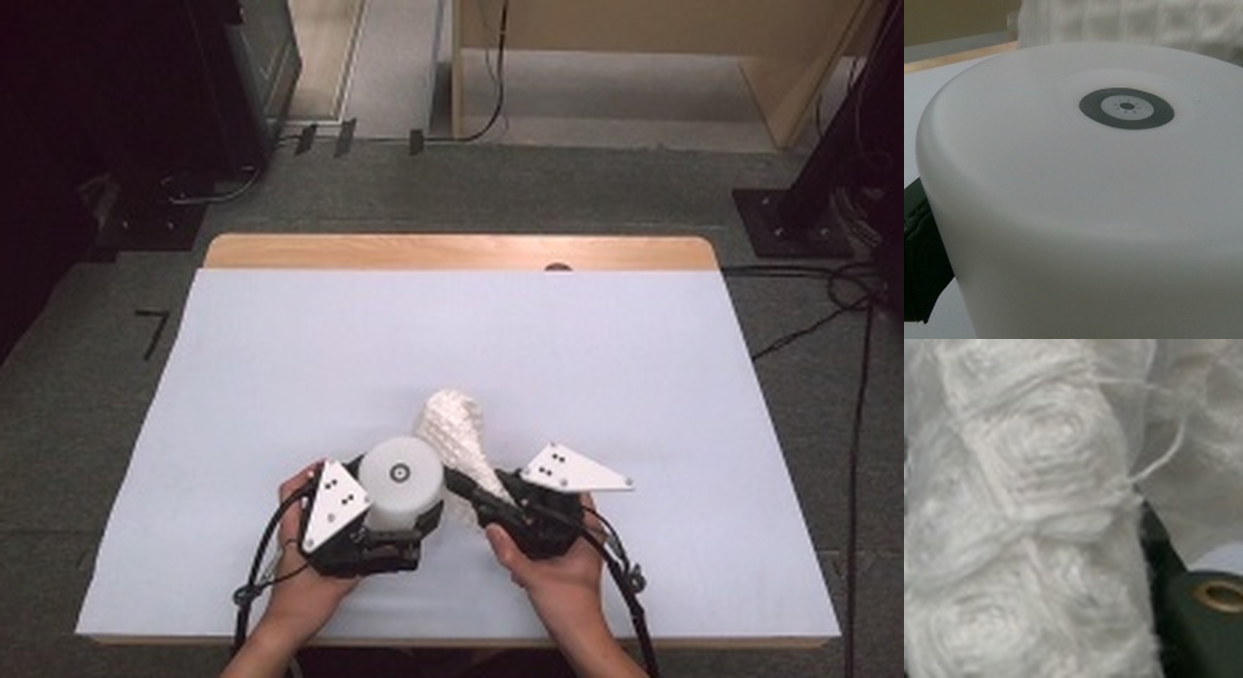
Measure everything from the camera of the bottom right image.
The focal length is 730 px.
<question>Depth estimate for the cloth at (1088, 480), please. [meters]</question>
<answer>0.067 m</answer>
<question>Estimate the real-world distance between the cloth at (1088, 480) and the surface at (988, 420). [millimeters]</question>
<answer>11 mm</answer>
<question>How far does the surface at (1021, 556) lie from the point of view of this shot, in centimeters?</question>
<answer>6.5 cm</answer>
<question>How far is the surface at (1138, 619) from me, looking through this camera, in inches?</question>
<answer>2.7 in</answer>
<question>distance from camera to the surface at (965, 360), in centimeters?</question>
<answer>7.2 cm</answer>
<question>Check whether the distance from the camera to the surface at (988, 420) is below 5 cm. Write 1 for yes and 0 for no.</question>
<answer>0</answer>
